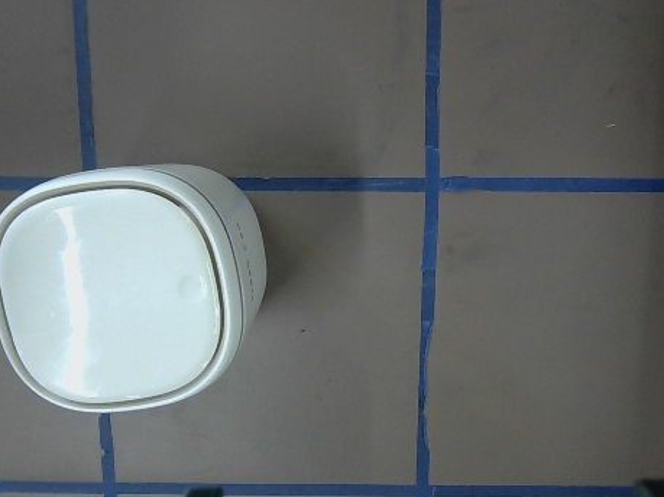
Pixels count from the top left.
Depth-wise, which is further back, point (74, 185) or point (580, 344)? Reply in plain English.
Between point (74, 185) and point (580, 344), the one lying at greater depth is point (580, 344).

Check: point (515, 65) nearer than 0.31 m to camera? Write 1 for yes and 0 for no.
0

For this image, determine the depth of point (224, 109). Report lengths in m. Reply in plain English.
Judging by eye, point (224, 109) is 0.472 m from the camera.

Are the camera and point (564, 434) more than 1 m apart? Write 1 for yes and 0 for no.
0

